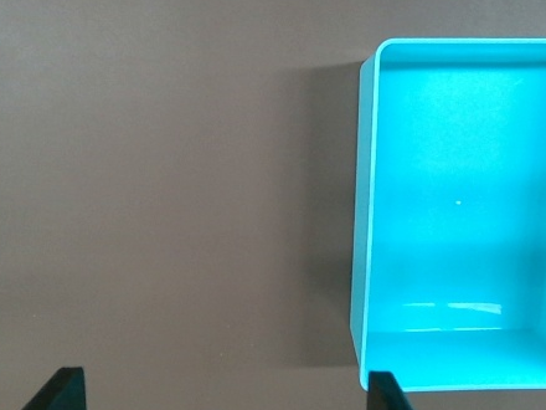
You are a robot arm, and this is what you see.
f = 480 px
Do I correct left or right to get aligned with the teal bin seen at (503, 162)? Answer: right
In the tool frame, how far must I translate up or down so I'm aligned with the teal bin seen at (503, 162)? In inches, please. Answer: up: 2.6 inches
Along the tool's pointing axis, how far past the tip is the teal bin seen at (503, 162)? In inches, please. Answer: ~13.9 inches
